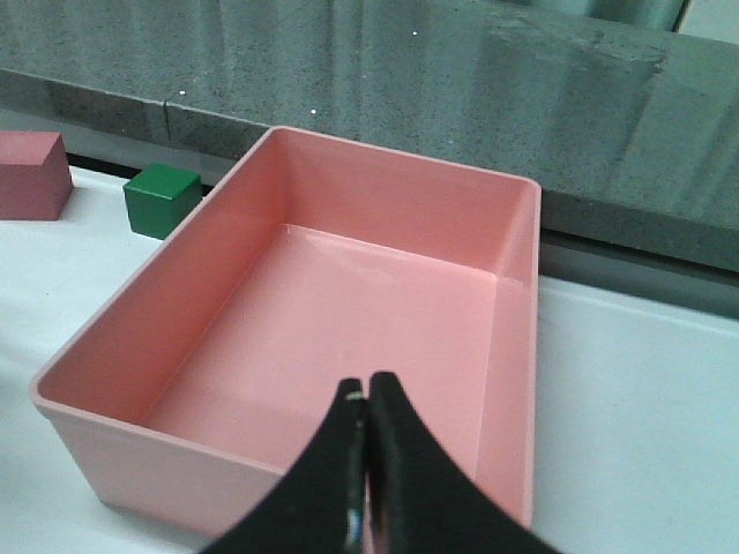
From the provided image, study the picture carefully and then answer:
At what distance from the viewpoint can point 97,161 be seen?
0.600 m

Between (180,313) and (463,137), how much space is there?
0.319 meters

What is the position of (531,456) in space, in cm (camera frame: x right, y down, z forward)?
(8.1, 9.4, 27.8)

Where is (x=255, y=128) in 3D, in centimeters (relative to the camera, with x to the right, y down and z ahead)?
(-10.2, -12.5, 52.7)

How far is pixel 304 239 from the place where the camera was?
1.790 ft

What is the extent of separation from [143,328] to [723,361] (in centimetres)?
46.5

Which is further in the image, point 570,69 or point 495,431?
point 570,69

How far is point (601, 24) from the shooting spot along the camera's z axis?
36.47 inches

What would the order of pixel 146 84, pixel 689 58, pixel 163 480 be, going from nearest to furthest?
pixel 163 480 → pixel 146 84 → pixel 689 58

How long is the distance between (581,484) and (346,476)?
358mm

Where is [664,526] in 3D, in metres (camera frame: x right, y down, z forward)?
(0.191, 0.168, 0.366)

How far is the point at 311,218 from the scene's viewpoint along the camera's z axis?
1.811 ft

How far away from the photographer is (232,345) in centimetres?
43.2

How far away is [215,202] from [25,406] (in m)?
0.183

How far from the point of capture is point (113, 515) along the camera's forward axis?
32.9 cm

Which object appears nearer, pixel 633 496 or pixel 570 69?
pixel 633 496

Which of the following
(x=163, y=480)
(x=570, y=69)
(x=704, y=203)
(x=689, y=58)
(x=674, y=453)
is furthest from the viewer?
(x=689, y=58)

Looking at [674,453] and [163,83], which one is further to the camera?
[163,83]

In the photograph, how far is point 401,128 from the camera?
55.9 cm

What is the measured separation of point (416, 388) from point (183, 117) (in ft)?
1.088

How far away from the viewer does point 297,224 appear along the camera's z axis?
56.0 cm

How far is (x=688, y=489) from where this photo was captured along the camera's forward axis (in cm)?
38.8

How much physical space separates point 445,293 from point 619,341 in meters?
0.153
